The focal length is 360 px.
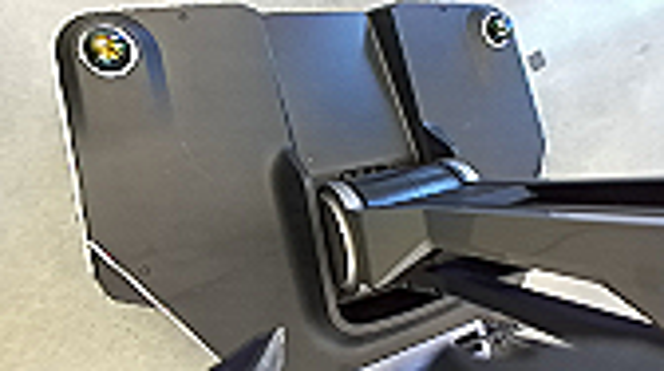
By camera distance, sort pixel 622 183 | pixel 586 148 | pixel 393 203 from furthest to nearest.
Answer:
pixel 586 148
pixel 393 203
pixel 622 183

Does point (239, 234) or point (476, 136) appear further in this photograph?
point (476, 136)

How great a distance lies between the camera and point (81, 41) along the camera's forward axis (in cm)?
36.2

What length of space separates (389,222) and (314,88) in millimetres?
256

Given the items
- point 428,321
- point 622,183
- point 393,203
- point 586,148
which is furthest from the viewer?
point 586,148

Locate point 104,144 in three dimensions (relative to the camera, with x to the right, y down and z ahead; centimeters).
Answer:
(-23.2, -4.3, 36.7)

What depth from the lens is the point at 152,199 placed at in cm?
37.5

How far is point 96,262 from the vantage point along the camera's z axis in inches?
14.31

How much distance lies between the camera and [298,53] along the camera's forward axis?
0.500 metres

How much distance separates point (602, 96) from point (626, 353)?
1226mm

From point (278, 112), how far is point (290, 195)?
105 millimetres

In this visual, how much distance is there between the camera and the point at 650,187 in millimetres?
212

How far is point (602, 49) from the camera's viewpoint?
3.684 feet

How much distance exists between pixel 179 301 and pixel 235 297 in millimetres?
55

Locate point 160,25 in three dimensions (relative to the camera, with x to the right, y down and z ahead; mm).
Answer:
(-192, -179, 400)

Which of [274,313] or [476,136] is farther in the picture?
[476,136]

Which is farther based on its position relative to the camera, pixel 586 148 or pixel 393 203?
pixel 586 148

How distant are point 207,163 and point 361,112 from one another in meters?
0.227

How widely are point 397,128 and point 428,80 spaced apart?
0.082 m

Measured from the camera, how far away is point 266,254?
398 millimetres

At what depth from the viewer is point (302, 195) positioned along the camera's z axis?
1.269 ft

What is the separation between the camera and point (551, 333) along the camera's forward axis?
237 millimetres

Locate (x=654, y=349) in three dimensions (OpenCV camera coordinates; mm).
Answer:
(165, 84, 183)
